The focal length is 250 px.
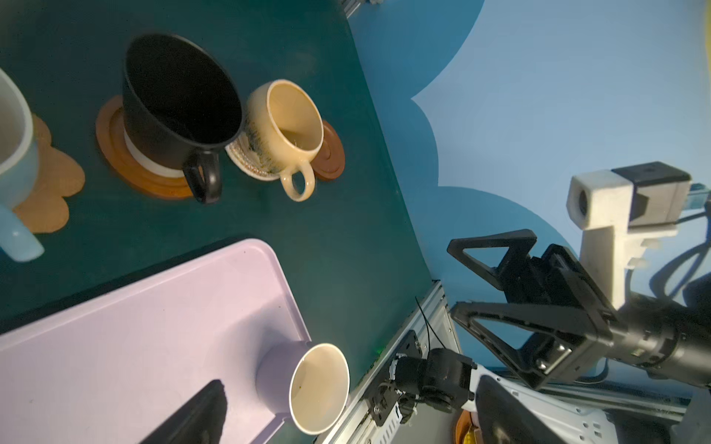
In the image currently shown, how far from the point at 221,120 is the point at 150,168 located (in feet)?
0.279

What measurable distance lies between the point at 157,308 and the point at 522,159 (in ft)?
2.152

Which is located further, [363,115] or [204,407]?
[363,115]

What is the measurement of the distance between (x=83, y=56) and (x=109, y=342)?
25.7cm

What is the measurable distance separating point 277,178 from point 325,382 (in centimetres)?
27.9

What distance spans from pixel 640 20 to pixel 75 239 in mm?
769

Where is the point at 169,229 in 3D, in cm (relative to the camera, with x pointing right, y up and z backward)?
(-19.7, 1.4, -27.0)

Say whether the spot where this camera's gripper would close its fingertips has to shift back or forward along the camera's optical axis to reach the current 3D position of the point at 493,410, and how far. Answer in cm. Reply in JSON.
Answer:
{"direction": "back", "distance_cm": 2.1}

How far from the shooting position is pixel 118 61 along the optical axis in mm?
261

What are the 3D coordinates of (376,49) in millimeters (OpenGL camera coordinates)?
(61, 434, -594)

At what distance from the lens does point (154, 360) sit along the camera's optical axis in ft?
0.794

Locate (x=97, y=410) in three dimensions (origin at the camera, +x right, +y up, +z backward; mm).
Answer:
(-216, -132, -210)

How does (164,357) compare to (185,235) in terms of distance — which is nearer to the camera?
(164,357)

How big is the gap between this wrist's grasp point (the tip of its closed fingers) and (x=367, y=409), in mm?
414

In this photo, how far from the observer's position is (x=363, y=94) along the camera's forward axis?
1.949 ft

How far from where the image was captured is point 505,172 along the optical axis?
0.543 meters

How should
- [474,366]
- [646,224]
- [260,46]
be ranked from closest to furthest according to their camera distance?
[646,224] < [260,46] < [474,366]

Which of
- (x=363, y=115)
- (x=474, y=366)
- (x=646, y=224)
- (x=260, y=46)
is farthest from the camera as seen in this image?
(x=363, y=115)

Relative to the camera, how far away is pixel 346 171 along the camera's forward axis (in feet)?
1.641

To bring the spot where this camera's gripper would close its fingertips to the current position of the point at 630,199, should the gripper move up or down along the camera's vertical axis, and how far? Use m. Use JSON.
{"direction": "up", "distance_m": 0.077}

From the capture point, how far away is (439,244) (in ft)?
2.220

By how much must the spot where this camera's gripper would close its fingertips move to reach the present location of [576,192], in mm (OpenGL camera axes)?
(161, 85, -82)

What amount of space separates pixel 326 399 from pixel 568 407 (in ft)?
1.300

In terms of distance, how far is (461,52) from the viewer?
513 mm

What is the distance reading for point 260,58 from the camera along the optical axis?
1.285 feet

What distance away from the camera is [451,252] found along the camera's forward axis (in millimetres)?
271

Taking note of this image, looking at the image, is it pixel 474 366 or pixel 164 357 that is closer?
pixel 164 357
